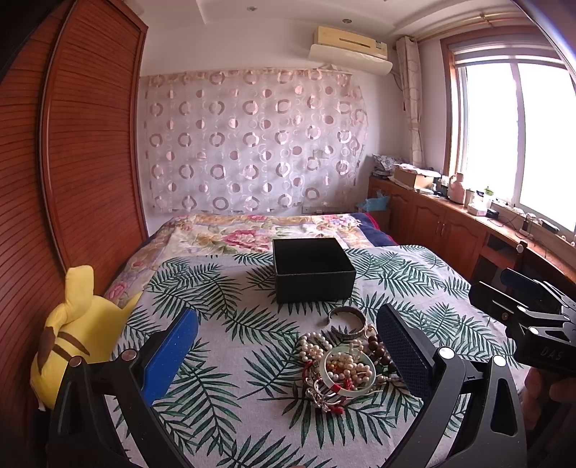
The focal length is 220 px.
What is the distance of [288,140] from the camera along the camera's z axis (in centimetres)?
199.1

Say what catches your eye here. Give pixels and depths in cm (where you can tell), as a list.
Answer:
- window [518,144]
- bed [230,324]: 30.6 cm

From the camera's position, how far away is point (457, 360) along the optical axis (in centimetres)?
5.4

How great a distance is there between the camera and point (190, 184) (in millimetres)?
2007

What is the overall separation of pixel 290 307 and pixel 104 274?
94.1cm

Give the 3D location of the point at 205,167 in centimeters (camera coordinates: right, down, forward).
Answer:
(-80.3, -75.5, 196.4)

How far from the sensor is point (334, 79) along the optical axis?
1746 mm

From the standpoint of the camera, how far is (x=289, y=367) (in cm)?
24.3

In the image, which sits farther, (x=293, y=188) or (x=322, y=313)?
(x=293, y=188)

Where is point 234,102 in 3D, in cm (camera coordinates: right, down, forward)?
(-50.3, -134.7, 173.7)

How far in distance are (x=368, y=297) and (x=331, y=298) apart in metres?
0.071

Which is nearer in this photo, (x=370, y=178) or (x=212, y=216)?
(x=212, y=216)

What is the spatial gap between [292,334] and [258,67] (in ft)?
7.502

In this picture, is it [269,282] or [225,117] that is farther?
[225,117]

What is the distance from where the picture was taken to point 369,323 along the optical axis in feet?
1.012

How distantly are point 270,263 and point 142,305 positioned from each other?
27.2 cm

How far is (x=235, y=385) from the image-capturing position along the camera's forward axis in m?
0.216

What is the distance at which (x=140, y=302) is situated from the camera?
1.059ft
